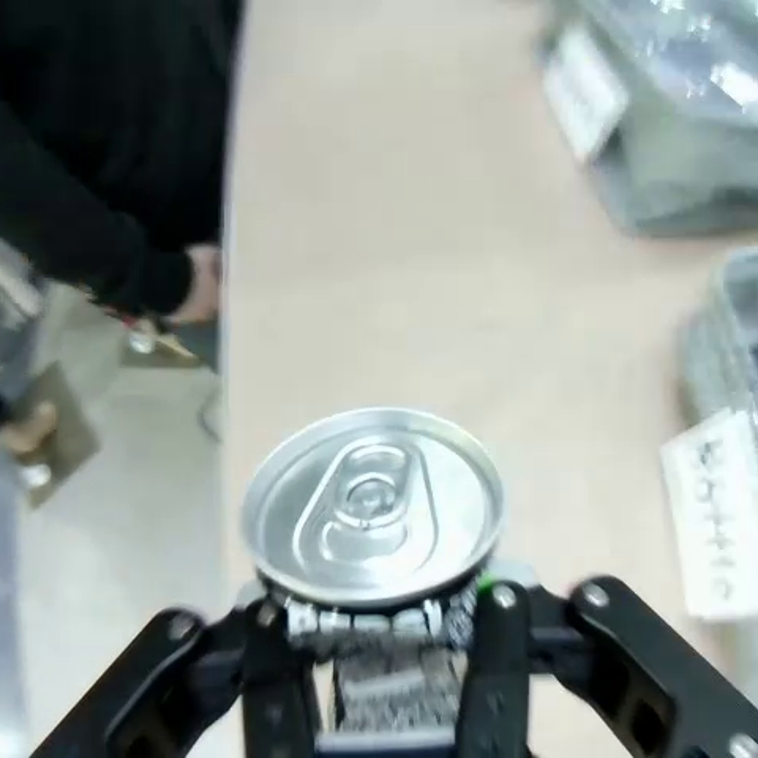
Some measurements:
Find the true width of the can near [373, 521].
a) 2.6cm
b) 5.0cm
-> b
